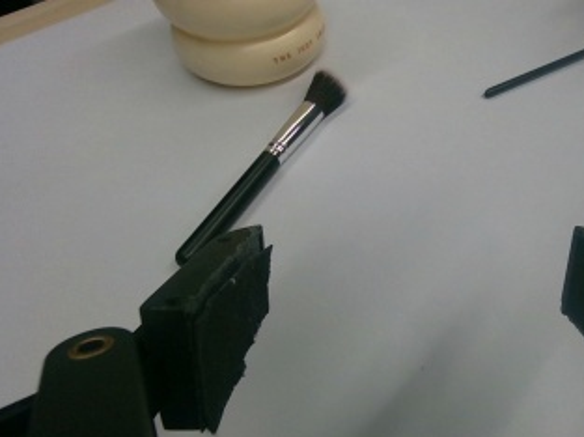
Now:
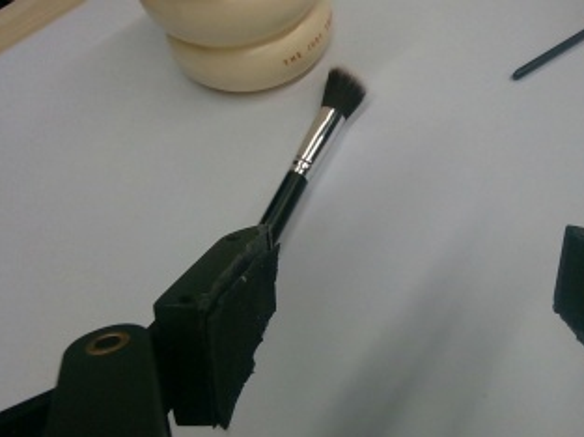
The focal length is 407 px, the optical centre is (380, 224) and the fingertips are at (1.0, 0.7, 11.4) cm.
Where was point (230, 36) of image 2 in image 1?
[225, 28]
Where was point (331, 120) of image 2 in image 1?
[310, 113]
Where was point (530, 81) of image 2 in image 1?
[502, 100]
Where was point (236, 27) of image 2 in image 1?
[232, 20]
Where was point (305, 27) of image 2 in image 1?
[297, 31]
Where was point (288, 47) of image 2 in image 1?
[280, 47]
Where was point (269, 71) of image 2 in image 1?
[260, 68]
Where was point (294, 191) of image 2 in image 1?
[265, 170]
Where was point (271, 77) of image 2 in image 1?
[262, 74]
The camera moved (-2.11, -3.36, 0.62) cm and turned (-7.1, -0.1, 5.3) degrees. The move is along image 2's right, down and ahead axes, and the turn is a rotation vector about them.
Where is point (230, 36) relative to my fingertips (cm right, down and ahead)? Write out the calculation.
In image 1: (225, 28)
Lens distortion: small
Corrected for the turn = (225, 28) rotated by (7.1, 0.1, -5.3) degrees = (194, -21)
Parallax in y = -21 - 36 = -57 px
Pixels from centre = -21 - 224 = -245 px
Depth = (focal length · move down - pixels from centre · move ahead) / parallax = (407 · (-3.36) - (-245) · 0.62) / (-57) = (-1367.52 - (-151.9)) / (-57) = -1215.62 / (-57) = 21.3 cm
Right of the camera ≈ -8.0 cm
Down from the camera ≈ -10.0 cm
From the fingertips = (right, down, depth) - fingertips = (-8.0, -10.0, 21.3) - (1.0, 0.7, 11.4) = (-9.0, -10.7, 9.9) cm
Would closing now pinch that exact spot? no
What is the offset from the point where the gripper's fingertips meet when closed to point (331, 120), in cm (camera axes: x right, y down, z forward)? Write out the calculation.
In image 1: (310, 113)
Lens distortion: small
Corrected for the turn = (310, 113) rotated by (7.1, 0.1, -5.3) degrees = (295, 64)
Parallax in y = 64 - 120 = -56 px
Pixels from centre = 64 - 224 = -160 px
Depth = (focal length · move down - pixels from centre · move ahead) / parallax = (407 · (-3.36) - (-160) · 0.62) / (-56) = (-1367.52 - (-99.2)) / (-56) = -1268.32 / (-56) = 22.6 cm
Right of the camera = (x - centre x) · depth / focal length = (331 - 380) · 22.6 / 407 = -2.7 cm
Down from the camera = (y - centre y) · depth / focal length = (120 - 224) · 22.6 / 407 = -5.8 cm
From the fingertips = (right, down, depth) - fingertips = (-2.7, -5.8, 22.6) - (1.0, 0.7, 11.4) = (-3.7, -6.5, 11.2) cm
Would closing now pinch that exact spot? no
